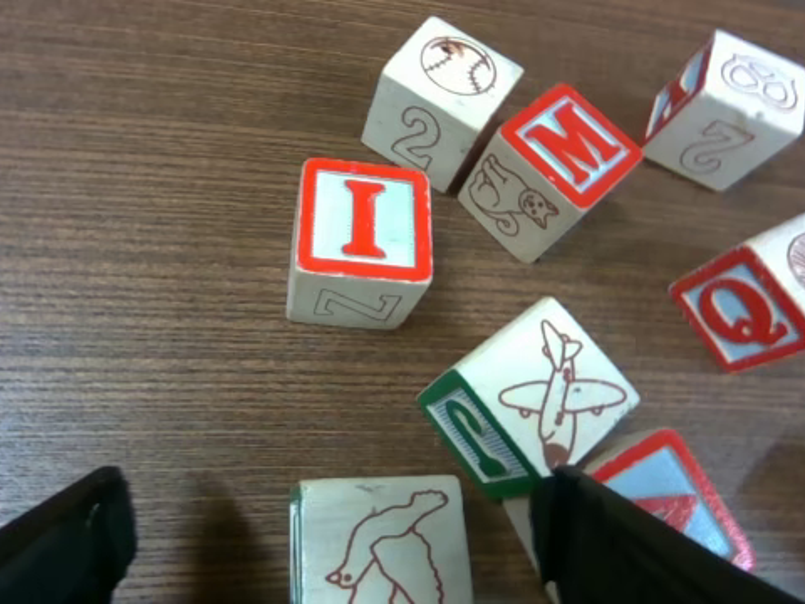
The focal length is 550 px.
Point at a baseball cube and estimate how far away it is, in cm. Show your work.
Pixel: (730, 108)
Edge pixels: (666, 86), (788, 142)
Size in the image = √((788 − 666)² + (142 − 86)²) = 134 px
True size ≈ 4.1 cm
Depth = focal length × true size / size in the image = 550 × 4.1 / 134 = 16.8 cm
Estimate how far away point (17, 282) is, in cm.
13.9
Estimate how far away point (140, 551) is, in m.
0.119
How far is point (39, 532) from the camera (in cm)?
6.9
